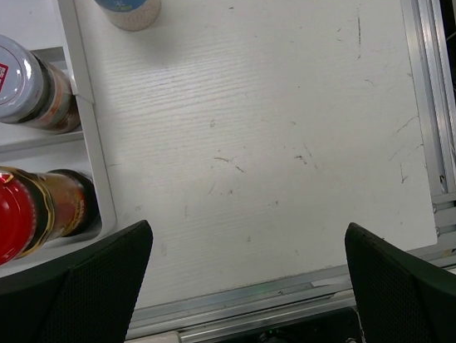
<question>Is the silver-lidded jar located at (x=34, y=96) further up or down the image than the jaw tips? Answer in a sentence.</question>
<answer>The silver-lidded jar located at (x=34, y=96) is further up in the image.</answer>
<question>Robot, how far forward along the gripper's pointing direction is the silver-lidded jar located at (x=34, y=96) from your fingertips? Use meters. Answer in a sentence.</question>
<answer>Moving straight along its axis, the tool tip reaches the level of the silver-lidded jar located at (x=34, y=96) after 0.13 m.</answer>
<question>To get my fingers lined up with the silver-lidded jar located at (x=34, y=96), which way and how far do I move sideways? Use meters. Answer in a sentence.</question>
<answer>The lateral shift required before the jaws line up with the silver-lidded jar located at (x=34, y=96) is 0.16 m left.</answer>
